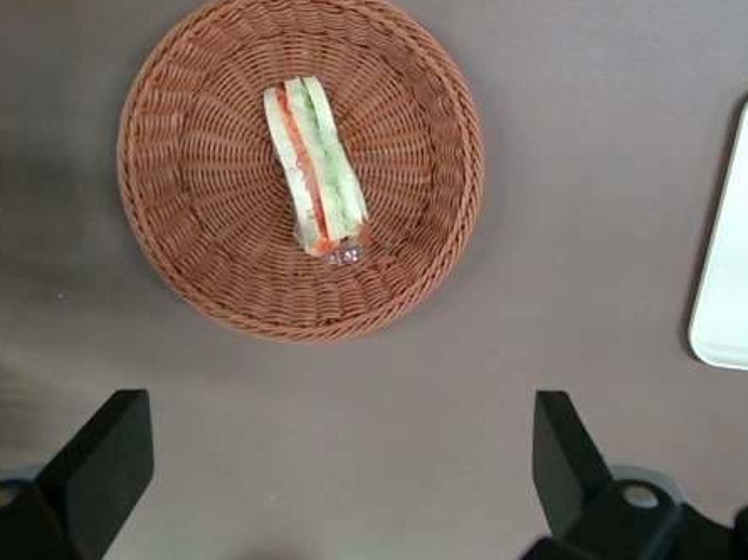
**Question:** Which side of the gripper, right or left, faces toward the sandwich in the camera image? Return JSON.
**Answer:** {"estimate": "left"}

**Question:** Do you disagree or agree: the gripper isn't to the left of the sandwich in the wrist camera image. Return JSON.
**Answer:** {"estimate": "agree"}

